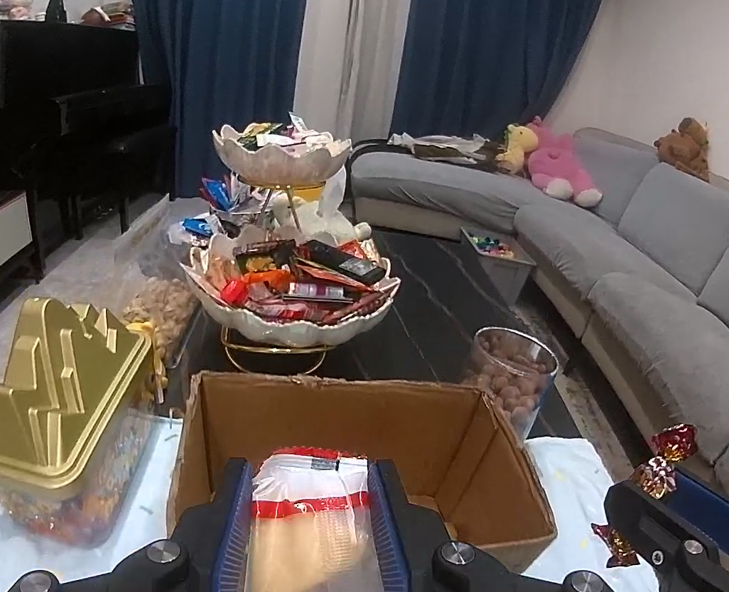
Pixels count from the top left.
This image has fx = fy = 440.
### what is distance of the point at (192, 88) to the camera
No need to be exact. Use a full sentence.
The distance between the lens and the point at (192, 88) is 2.2 m.

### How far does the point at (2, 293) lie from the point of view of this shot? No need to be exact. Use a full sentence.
The point at (2, 293) appears at a camera distance of 1.2 m.

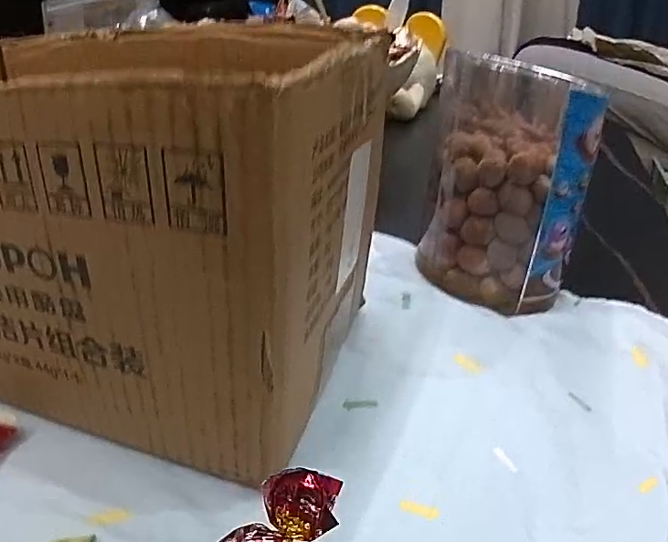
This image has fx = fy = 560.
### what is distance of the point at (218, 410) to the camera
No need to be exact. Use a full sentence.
The distance between the lens and the point at (218, 410) is 0.2 m.

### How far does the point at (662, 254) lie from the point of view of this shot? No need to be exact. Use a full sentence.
The point at (662, 254) appears at a camera distance of 0.5 m.

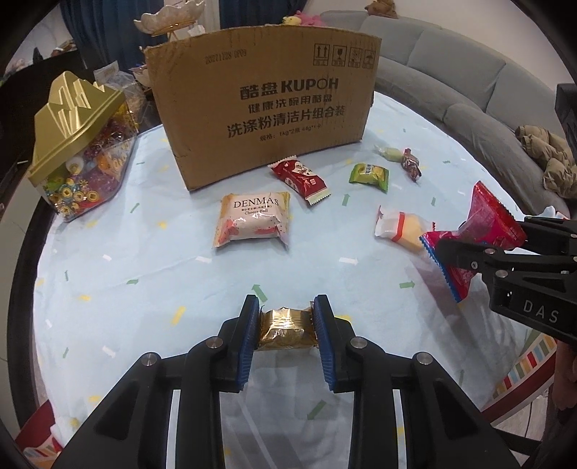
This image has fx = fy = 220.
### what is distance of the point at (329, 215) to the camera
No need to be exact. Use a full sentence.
The distance between the lens and the point at (329, 215) is 0.2 m.

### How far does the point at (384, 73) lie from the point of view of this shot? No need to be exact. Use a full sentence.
The point at (384, 73) appears at a camera distance of 0.8 m.

